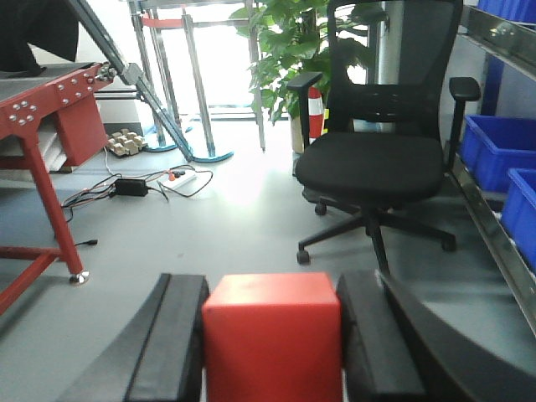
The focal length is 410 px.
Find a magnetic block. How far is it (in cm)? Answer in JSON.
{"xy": [271, 343], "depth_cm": 9.0}
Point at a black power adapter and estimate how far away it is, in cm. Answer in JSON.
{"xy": [132, 185], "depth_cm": 223.6}
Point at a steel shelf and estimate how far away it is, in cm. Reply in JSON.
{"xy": [491, 229], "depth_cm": 122.4}
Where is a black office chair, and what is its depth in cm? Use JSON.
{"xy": [372, 164], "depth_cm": 136.0}
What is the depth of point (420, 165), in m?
1.321
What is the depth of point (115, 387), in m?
0.067
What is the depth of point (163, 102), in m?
2.791
